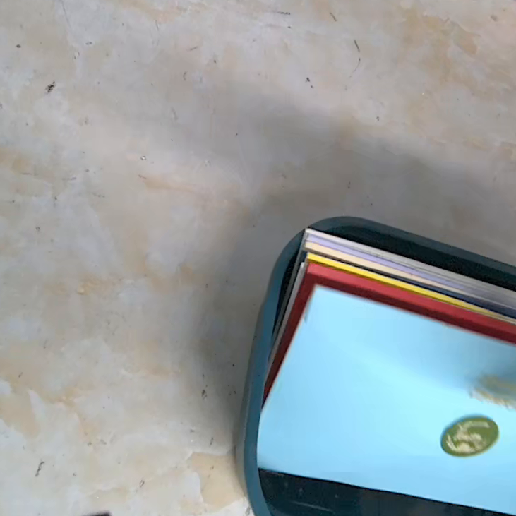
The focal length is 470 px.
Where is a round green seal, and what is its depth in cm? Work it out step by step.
Pixel: (469, 437)
Opposite edges: (441, 444), (498, 428)
Span in the image = √((498 − 441)² + (444 − 428)²) = 59 px
Physical span ≈ 2.7 cm
Distance from the camera = focal length × physical span ÷ span in the image = 470 × 2.7 ÷ 59 = 21.5 cm
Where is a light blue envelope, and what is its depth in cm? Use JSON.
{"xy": [380, 381], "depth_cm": 20.5}
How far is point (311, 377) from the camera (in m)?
0.204
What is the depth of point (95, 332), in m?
0.264
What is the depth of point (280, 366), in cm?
20.4
